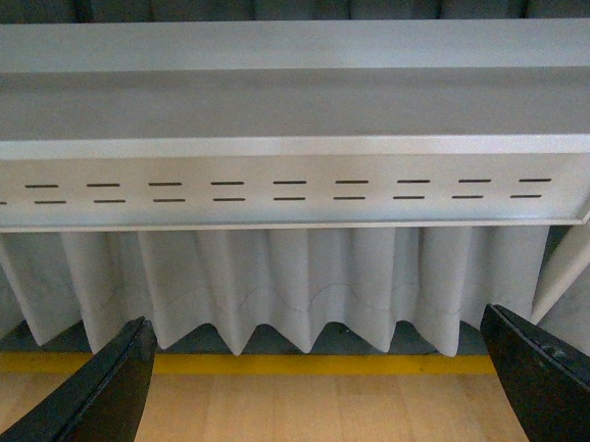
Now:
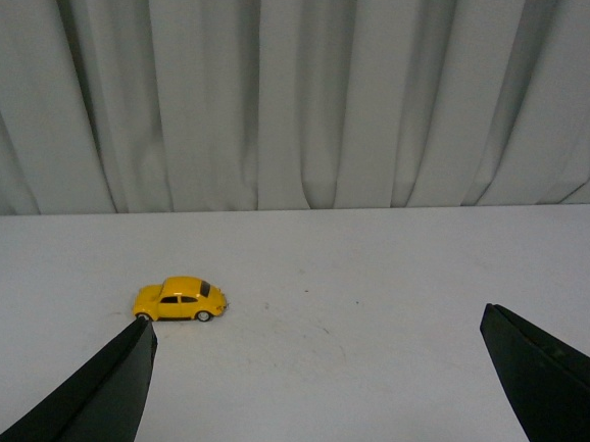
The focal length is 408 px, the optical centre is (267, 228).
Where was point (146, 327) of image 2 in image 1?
on the gripper
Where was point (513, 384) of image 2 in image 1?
on the gripper
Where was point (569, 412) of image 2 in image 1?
on the gripper
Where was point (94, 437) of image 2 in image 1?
on the gripper
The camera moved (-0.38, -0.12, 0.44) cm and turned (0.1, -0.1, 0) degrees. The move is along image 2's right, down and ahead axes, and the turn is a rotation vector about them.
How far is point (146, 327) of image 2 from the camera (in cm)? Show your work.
In image 1: it moves with the camera, so can't triangulate
Depth by eye ≈ 9.6 cm
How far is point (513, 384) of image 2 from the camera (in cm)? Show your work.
In image 1: it moves with the camera, so can't triangulate
Depth by eye ≈ 8.8 cm
